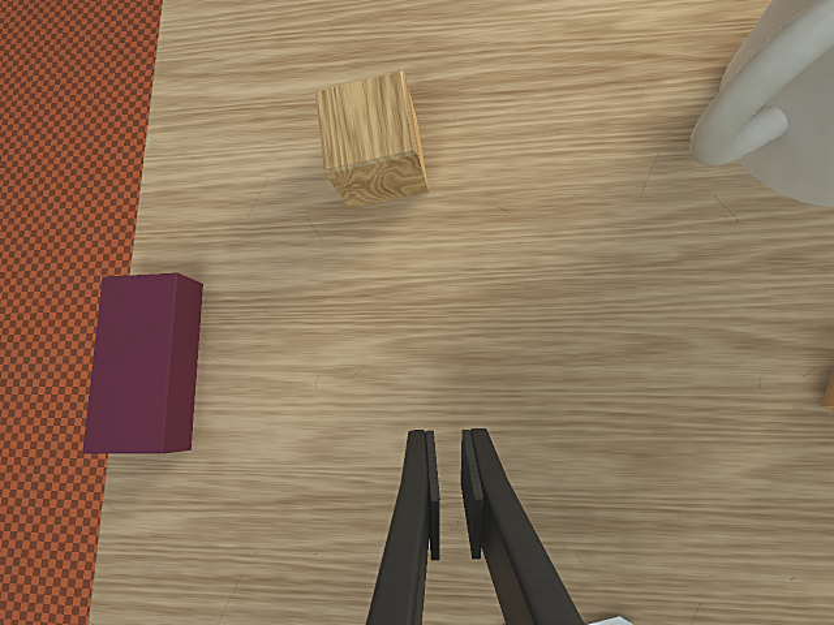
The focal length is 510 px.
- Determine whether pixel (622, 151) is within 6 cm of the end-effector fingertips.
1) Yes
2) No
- 2
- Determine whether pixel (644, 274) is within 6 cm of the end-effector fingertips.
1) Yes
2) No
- 2
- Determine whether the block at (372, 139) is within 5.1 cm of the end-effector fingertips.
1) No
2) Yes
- 1
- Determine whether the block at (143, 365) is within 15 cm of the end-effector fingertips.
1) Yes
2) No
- 1
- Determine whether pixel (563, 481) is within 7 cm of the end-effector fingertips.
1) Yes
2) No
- 1
